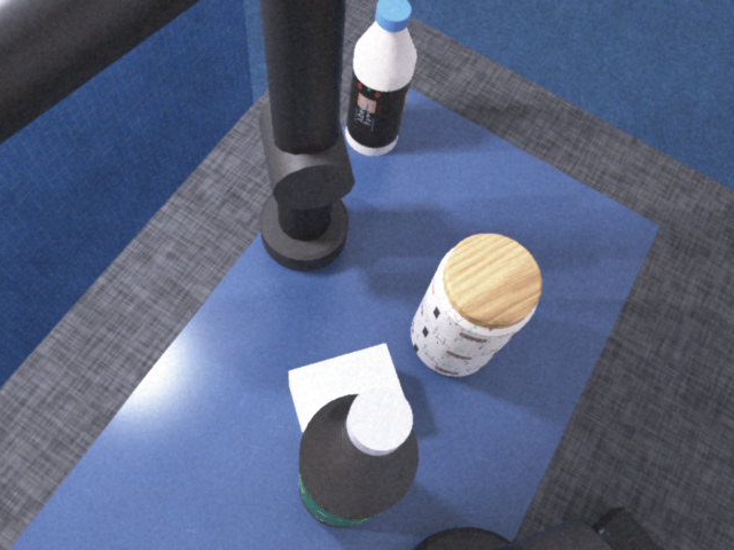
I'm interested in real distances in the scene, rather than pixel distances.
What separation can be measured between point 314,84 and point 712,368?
0.506m

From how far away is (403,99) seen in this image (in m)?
0.647

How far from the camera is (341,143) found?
51.7 centimetres

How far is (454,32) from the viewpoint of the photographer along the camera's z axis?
6.248 ft

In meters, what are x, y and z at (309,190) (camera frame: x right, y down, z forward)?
(-0.047, -0.068, 0.524)

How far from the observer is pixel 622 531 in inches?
22.08

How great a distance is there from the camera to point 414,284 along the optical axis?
26.17 inches

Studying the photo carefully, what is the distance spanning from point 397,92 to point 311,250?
17.4 cm

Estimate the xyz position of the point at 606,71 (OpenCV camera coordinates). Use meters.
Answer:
(0.702, -0.598, 1.903)

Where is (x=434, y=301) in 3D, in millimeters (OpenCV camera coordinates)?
(55, 22, 533)

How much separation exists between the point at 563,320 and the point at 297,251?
0.919 ft

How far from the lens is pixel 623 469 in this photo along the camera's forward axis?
0.612 m

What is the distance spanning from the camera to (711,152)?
5.981ft

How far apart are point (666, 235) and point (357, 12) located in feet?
1.488

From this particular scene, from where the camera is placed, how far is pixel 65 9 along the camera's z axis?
25.7cm

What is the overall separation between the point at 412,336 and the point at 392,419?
32.6 centimetres

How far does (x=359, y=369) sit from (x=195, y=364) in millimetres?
161

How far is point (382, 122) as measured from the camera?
66.5 cm
